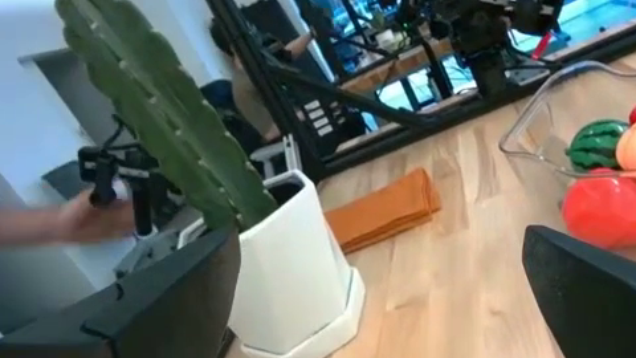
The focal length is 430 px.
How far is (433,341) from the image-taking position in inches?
13.05

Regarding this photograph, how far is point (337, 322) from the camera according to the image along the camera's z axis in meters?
0.38

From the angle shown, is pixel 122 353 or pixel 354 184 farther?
pixel 354 184

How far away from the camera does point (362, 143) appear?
846mm

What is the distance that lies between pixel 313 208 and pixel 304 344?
117 mm

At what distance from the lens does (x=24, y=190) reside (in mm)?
3318

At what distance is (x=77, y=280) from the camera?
11.042 ft

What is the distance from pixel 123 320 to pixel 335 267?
0.34 meters

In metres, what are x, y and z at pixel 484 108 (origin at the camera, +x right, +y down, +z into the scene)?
(0.280, -0.119, 0.704)

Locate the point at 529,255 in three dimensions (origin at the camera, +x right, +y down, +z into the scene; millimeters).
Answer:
(53, 19, 104)

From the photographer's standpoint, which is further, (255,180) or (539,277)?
(255,180)

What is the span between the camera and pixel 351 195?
27.13 inches

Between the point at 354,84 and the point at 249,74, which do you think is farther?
the point at 354,84

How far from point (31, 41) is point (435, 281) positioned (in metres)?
4.40

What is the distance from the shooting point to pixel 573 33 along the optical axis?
3.43 m

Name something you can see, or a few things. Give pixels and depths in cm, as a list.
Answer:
- tupperware (594, 101): 54.4 cm

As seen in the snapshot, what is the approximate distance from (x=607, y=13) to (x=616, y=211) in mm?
4107

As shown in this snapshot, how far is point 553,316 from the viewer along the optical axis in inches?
3.64
